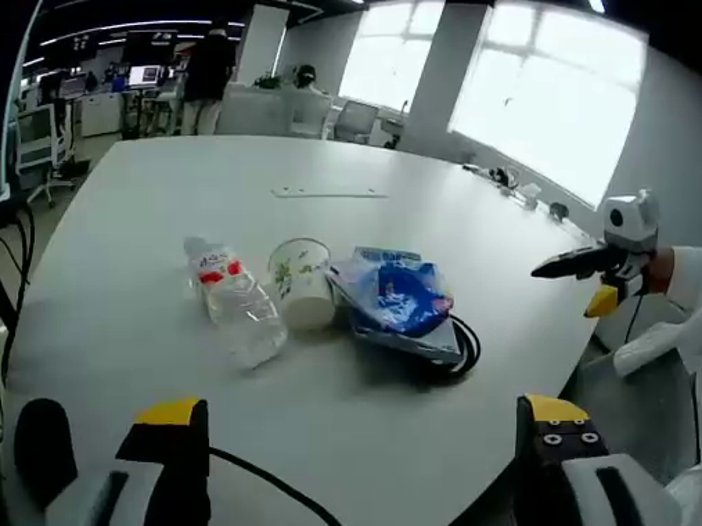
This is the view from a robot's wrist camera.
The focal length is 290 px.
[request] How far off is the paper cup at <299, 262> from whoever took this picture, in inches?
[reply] Around 11.6in.
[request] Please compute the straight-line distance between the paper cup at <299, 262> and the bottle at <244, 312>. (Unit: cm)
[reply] roughly 8.0cm
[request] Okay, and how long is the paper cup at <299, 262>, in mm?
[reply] 98mm, roughly.
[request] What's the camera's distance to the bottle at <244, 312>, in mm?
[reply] About 242mm.
